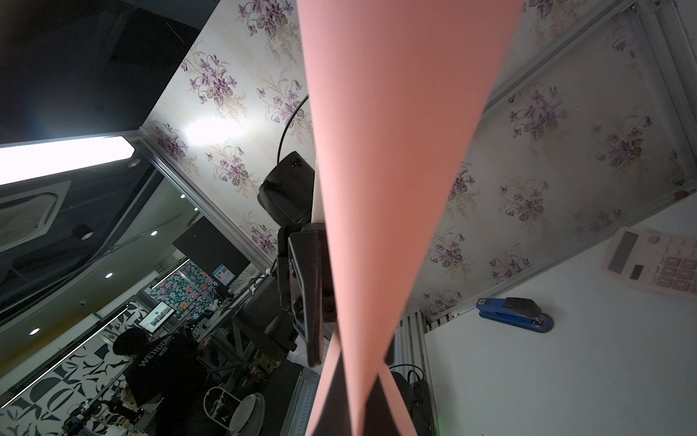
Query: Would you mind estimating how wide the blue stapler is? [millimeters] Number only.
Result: 64
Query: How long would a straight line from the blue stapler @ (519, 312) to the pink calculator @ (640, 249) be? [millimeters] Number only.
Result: 239
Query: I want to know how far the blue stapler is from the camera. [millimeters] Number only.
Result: 522
